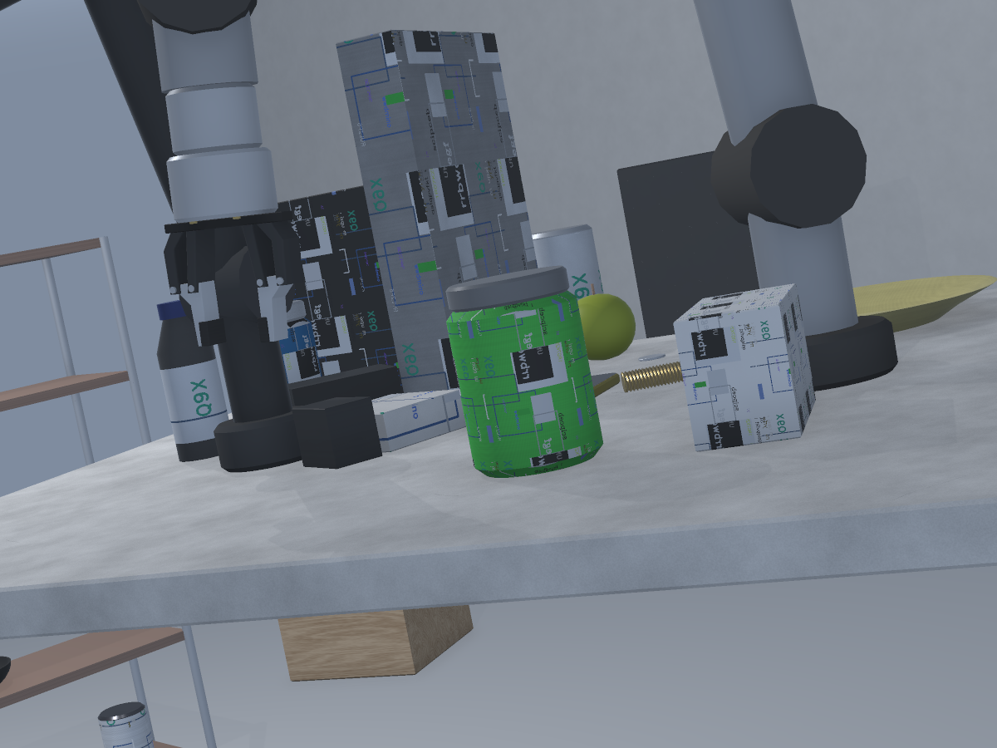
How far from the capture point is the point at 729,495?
0.795 meters

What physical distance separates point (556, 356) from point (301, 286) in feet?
1.816

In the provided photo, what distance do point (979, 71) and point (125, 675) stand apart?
2.573 metres

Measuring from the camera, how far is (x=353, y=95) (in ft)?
4.264

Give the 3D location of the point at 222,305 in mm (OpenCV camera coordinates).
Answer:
(-201, -50, 1182)

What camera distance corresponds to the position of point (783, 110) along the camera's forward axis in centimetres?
105.0

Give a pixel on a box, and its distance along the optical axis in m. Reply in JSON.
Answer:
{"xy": [434, 180], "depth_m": 1.313}

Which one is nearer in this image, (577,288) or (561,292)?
(561,292)

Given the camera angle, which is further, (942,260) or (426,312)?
(942,260)

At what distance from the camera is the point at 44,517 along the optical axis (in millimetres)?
1155

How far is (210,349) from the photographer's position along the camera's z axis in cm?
131.4

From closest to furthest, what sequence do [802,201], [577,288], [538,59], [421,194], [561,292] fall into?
[561,292], [802,201], [421,194], [577,288], [538,59]

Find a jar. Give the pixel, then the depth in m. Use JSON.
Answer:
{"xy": [523, 372], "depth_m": 0.942}

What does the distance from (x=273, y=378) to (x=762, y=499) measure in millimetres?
519

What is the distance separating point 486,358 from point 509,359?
0.047 ft

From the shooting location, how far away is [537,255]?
1.515 m

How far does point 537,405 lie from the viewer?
94.4 centimetres

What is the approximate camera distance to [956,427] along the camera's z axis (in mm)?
858

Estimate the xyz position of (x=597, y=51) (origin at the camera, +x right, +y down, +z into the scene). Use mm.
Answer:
(291, -945, 4746)
